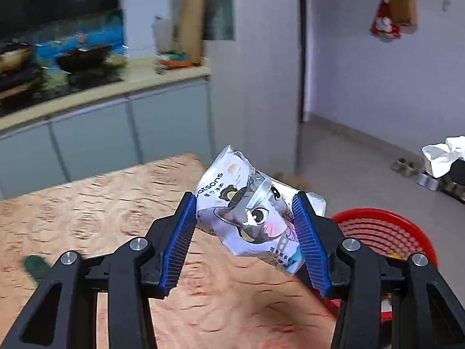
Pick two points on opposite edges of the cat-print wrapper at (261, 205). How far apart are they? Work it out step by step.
True span ≈ 4.6 cm
Edges: (231, 252), (278, 181)
Span in the image = sqrt((278 - 231)^2 + (252 - 181)^2) = 85 px
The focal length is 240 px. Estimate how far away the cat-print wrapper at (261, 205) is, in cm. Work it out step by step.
Distance = focal length * true span / span in the image = 240 * 4.6 / 85 = 13.0 cm
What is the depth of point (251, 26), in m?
0.834
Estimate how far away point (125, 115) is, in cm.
93.0
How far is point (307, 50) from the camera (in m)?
2.211
